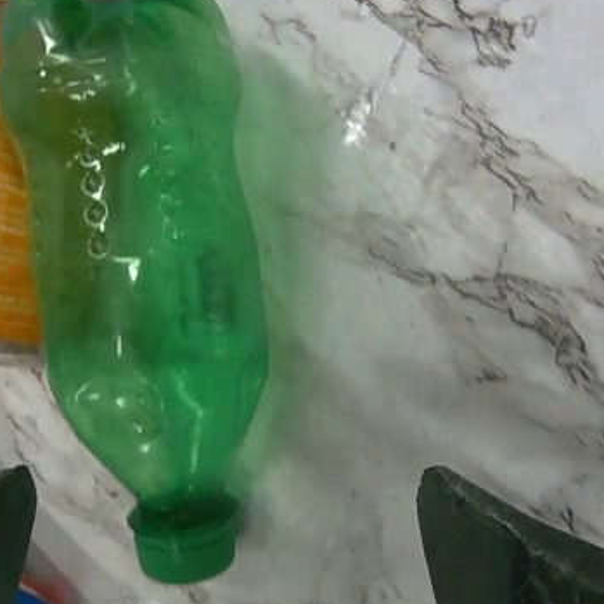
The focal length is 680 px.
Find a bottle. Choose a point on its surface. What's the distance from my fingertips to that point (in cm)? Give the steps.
Where the fingertips would meet: at (222, 485), depth ~ 14.9 cm
Bottle: at (149, 270), depth ~ 16.0 cm
Forward = object depth - fingertip depth = 16.0 - 14.9 = 1.1 cm
Right of the fingertips ~ -1.8 cm
Down from the fingertips ~ -4.9 cm
Distance = sqrt(forward**2 + right**2 + down**2) = sqrt(1.1**2 + (-1.8)**2 + (-4.9)**2) = 5.3 cm
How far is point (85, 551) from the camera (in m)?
0.245
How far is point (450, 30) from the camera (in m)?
0.175
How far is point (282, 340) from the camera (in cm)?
20.4
